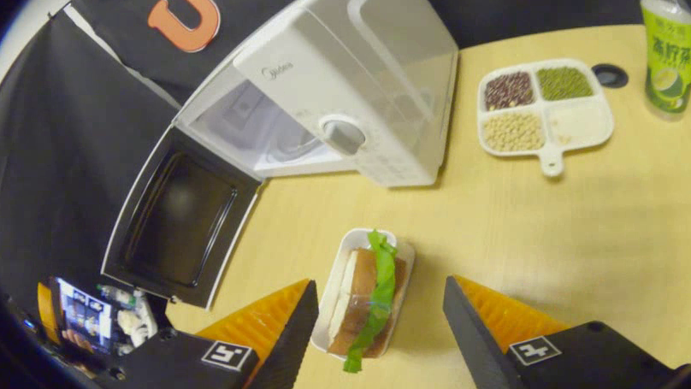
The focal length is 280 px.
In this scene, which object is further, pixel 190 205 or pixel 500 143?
pixel 190 205

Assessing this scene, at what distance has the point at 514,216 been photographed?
229mm

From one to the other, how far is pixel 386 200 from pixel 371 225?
4.0 centimetres

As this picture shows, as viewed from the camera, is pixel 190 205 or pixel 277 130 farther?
pixel 277 130

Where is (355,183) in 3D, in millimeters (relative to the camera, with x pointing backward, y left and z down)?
(-399, -14, -18)

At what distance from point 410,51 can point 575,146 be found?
20.9 cm

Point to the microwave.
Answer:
(349, 84)

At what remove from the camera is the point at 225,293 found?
481mm

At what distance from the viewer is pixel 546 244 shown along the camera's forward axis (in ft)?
0.640

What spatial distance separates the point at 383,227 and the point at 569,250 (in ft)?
0.688

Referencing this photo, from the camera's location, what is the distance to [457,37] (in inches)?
16.82

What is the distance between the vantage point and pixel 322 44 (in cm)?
16.6

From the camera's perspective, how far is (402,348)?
0.229 meters

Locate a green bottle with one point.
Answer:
(664, 47)

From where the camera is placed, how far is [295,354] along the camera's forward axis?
99 mm

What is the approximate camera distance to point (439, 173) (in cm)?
31.2

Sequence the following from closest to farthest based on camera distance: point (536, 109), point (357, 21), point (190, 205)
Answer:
point (357, 21) < point (536, 109) < point (190, 205)

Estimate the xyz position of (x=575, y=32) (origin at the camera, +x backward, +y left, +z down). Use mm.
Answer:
(-255, -381, -304)

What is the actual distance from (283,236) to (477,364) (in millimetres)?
398
